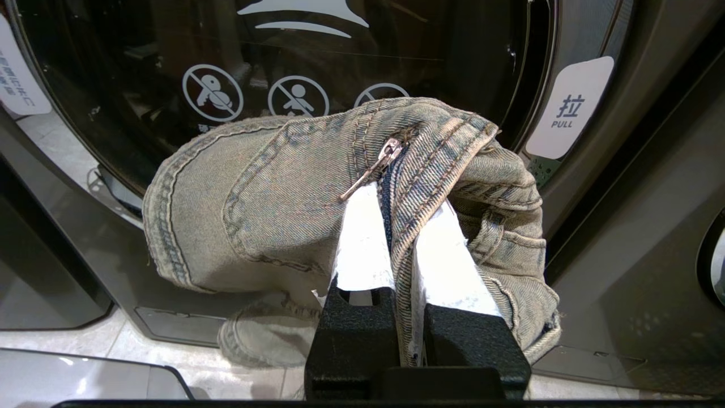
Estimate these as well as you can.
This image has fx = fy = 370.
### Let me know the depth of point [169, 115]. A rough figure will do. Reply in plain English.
34 centimeters, roughly.

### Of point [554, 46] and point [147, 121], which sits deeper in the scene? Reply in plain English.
Point [147, 121].

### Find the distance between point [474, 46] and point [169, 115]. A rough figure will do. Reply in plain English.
Roughly 28 centimeters in a straight line.

